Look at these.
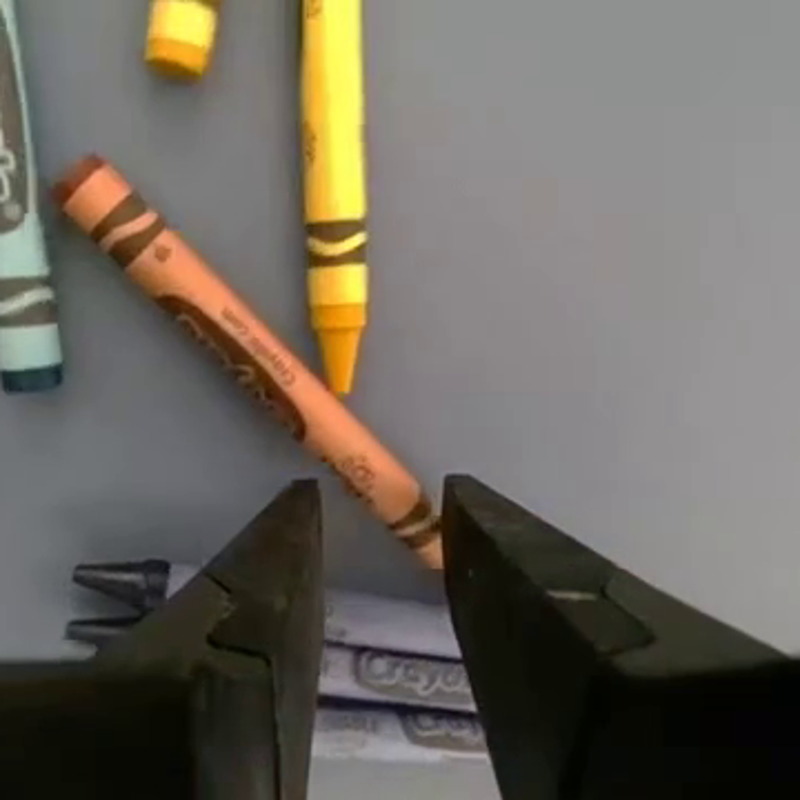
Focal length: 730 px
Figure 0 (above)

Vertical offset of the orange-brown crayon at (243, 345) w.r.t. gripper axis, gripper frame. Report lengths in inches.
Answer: up by 1.1
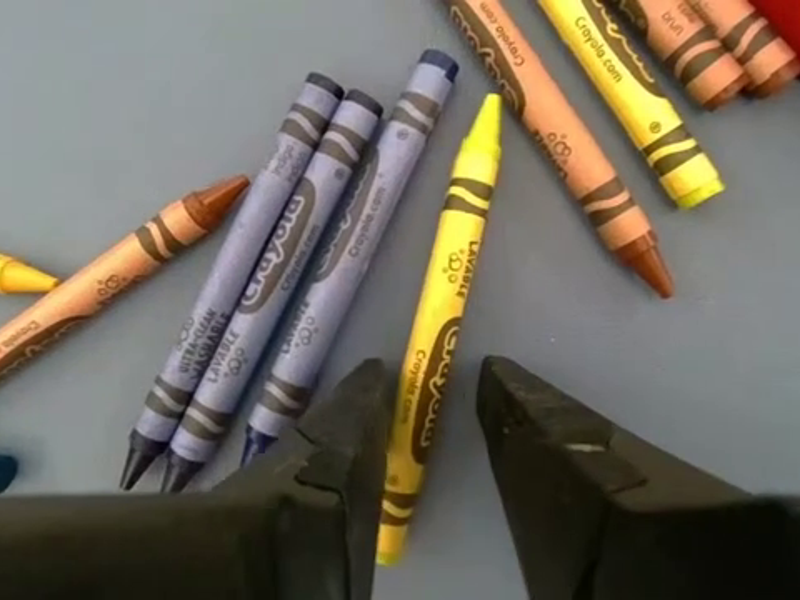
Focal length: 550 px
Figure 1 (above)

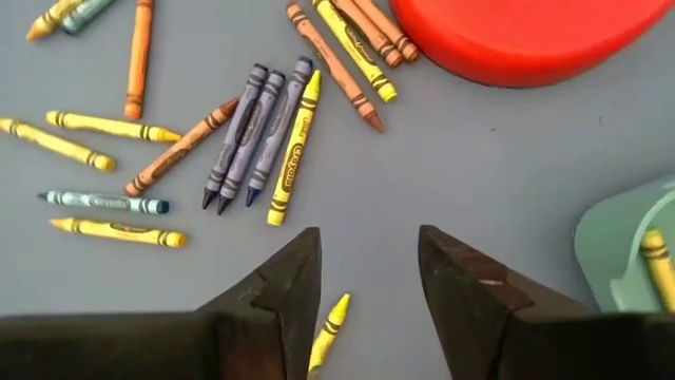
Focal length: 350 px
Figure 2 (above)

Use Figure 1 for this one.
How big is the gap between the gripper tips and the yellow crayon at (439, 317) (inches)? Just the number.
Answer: 0.7
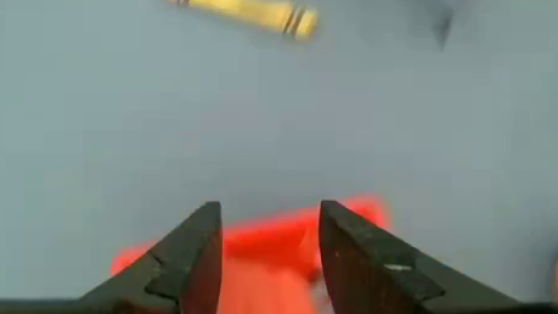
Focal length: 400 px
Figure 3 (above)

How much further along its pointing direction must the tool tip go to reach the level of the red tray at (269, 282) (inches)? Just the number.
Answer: 3.1
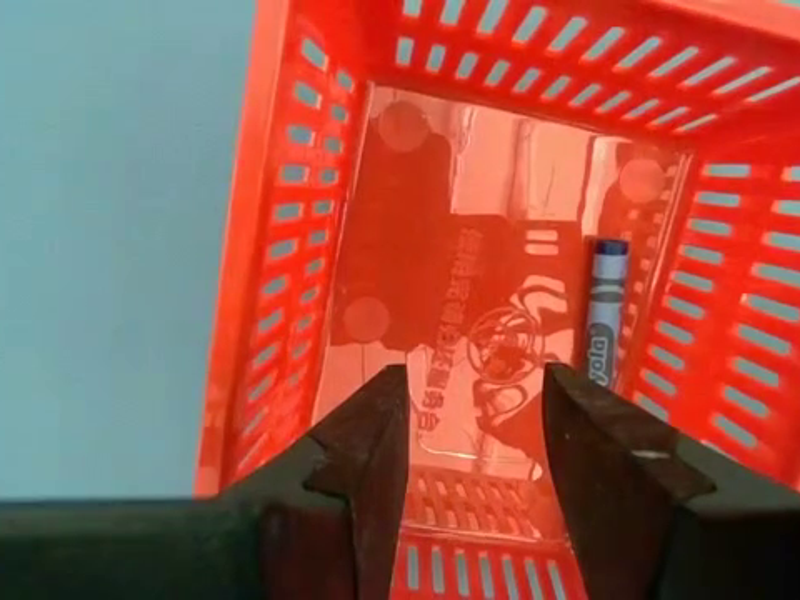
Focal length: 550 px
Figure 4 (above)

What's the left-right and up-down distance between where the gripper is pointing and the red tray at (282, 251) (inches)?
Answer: left by 1.5, up by 1.1
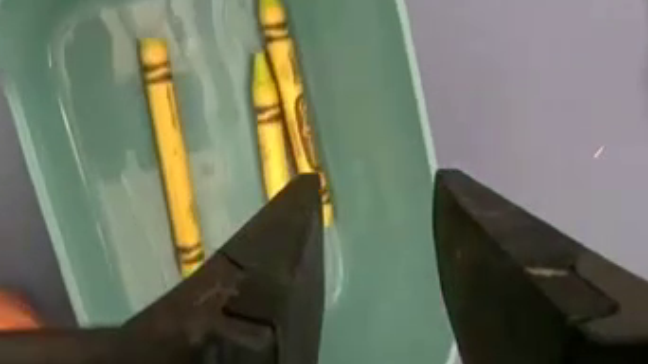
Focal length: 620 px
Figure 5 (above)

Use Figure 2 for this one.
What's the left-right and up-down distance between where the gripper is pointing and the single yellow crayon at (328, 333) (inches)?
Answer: left by 0.6, down by 3.5
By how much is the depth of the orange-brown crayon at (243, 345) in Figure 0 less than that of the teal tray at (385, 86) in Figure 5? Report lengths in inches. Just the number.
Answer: 3.0
